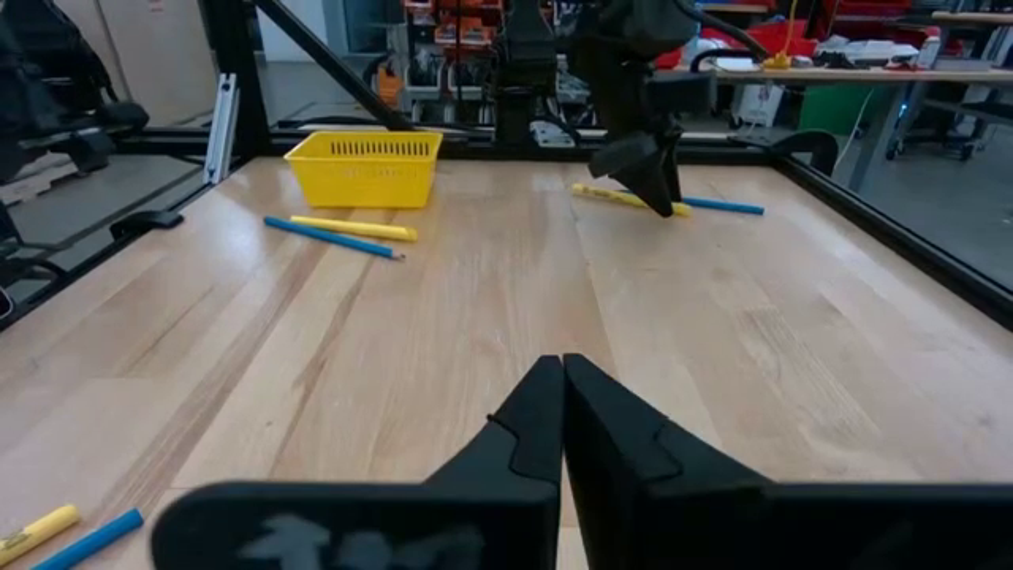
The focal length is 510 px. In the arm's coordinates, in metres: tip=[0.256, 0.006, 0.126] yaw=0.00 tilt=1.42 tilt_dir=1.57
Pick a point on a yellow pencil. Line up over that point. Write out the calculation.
Yellow pencil: pixel (396, 231)
Spot straight below the gripper: below the image
Error right in the image ≈ -0.119 m
Error up in the image ≈ 0.356 m
Image right, in the arm's axes = (cos(yaw), sin(yaw)) = (cos(0.00), sin(0.00)) = (1.000, 0.000)
Image up, in the arm's axes = (-sin(yaw), cos(yaw)) = (0.000, 1.000)
Move = error right × image right + error up × image up = -0.119 × (1.000, 0.000) + 0.356 × (0.000, 1.000) = (-0.119, 0.356) m
New position = tip + move = (0.256, 0.006) + (-0.119, 0.356) = (0.137, 0.362) m
Distance to move = √((-0.119)² + 0.356²) = 0.375 m
Lined up to begin with (within 0.02 m)? 0.375 ≥ 0.02, so no
